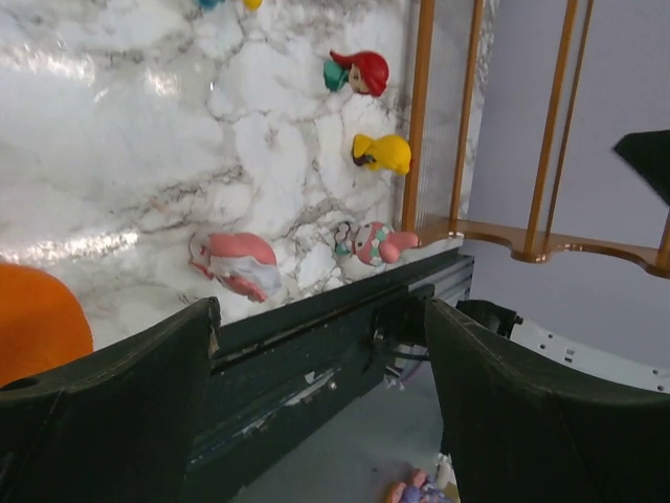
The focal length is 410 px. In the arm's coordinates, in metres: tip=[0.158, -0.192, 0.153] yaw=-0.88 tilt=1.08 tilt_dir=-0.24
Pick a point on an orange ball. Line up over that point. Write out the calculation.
Orange ball: at (45, 330)
Going straight down, the gripper lands at: (109, 245)
Error right in the image ≈ -0.057 m
Error up in the image ≈ -0.009 m
Image right, in the arm's axes = (cos(yaw), sin(yaw)) = (cos(-0.88), sin(-0.88)) = (0.637, -0.771)
Image up, in the arm's axes = (-sin(yaw), cos(yaw)) = (0.771, 0.637)
Move = error right * image right + error up * image up = -0.057 * (0.637, -0.771) + (-0.009) * (0.771, 0.637) = (-0.043, 0.038) m
Target = tip + move = (0.158, -0.192) + (-0.043, 0.038) = (0.115, -0.154) m
Distance to move = sqrt((-0.043)^2 + 0.038^2) = 0.057 m
Lined up to begin with (within 0.02 m)? 0.057 >= 0.02, so no
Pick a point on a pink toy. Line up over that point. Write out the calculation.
Pink toy: at (373, 241)
Going straight down, the gripper lands at: (109, 245)
Error right in the image ≈ 0.216 m
Error up in the image ≈ -0.043 m
Image right, in the arm's axes = (cos(yaw), sin(yaw)) = (cos(-0.88), sin(-0.88)) = (0.637, -0.771)
Image up, in the arm's axes = (-sin(yaw), cos(yaw)) = (0.771, 0.637)
Move = error right * image right + error up * image up = 0.216 * (0.637, -0.771) + (-0.043) * (0.771, 0.637) = (0.104, -0.194) m
Target = tip + move = (0.158, -0.192) + (0.104, -0.194) = (0.262, -0.386) m
Distance to move = sqrt(0.104^2 + (-0.194)^2) = 0.220 m
Lined up to begin with (within 0.02 m)? 0.220 >= 0.02, so no
